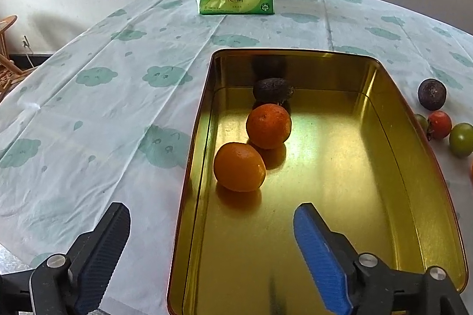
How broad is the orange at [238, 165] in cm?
3.7
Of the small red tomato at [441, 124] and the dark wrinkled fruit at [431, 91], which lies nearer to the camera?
small red tomato
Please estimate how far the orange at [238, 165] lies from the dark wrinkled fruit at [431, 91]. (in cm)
26.1
